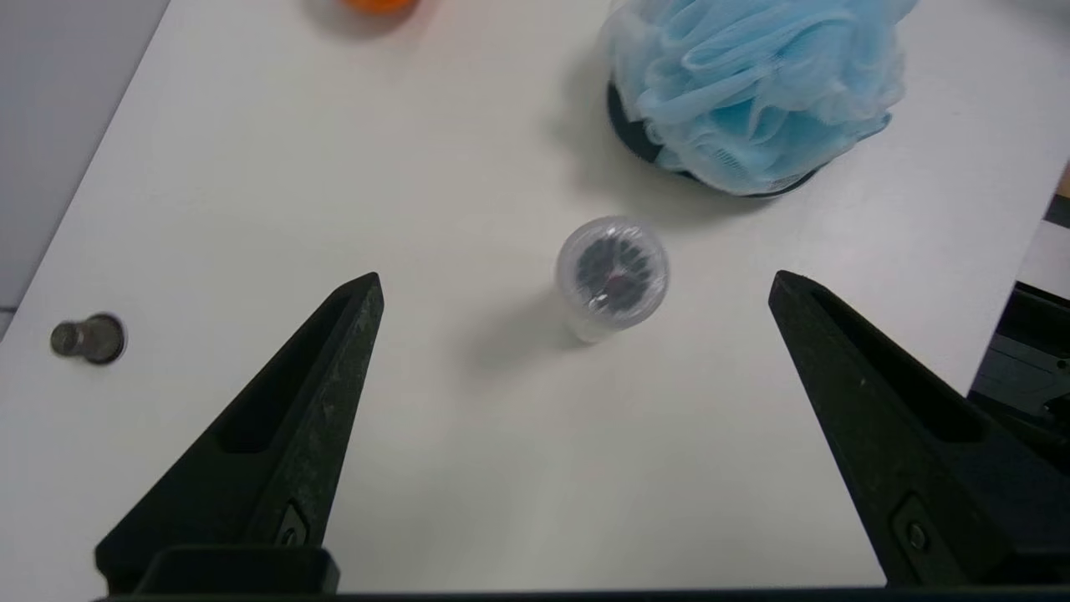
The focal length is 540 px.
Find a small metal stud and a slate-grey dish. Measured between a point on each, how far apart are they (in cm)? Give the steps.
Small metal stud: at (89, 339), depth ~ 34.6 cm
Slate-grey dish: at (635, 142), depth ~ 32.3 cm
Gap in the image plane ~ 37.0 cm
Depth gap = 34.6 - 32.3 = 2.3 cm
Straight-line distance = sqrt(gap in the image plane**2 + depth gap**2) = sqrt(37.0**2 + 2.3**2) = 37.1 cm
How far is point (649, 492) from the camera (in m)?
0.320
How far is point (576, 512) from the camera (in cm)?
32.4
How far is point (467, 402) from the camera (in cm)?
33.8
